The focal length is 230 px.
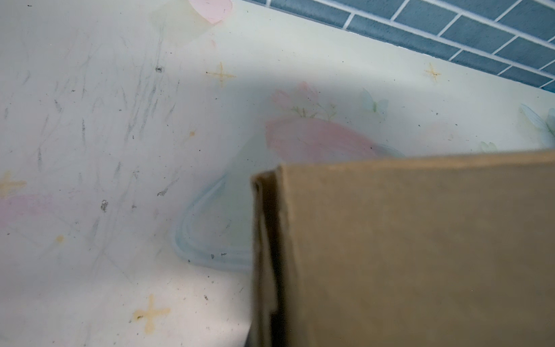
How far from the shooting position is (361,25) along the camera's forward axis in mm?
388

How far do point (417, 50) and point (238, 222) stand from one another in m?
0.433

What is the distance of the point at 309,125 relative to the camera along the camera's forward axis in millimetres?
267

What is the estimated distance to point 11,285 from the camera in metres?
0.137

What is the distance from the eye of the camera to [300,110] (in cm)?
27.1

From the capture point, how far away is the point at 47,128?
0.593ft

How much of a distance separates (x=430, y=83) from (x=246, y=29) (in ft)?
0.932

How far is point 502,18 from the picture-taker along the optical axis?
1.282 feet

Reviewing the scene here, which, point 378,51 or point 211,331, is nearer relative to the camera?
point 211,331

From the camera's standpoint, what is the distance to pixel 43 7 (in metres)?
0.220

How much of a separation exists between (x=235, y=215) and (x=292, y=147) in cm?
9.3

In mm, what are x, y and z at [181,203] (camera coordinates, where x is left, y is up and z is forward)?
(84, -25, 190)

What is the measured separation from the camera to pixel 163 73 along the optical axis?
23.3 centimetres

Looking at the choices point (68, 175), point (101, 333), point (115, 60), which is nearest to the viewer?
point (101, 333)

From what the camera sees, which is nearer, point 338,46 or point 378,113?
point 378,113

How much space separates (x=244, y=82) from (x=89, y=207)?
185 mm

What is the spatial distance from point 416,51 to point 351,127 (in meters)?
0.212

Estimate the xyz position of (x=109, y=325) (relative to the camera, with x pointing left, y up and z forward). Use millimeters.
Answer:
(118, -99, 144)

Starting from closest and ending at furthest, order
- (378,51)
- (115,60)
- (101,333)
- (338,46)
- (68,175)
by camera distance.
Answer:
1. (101,333)
2. (68,175)
3. (115,60)
4. (338,46)
5. (378,51)

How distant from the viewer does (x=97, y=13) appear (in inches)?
9.29

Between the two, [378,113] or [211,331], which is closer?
[211,331]

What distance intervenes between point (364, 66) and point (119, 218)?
0.341 metres

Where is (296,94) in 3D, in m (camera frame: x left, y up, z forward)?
(-0.021, 0.085, 0.278)
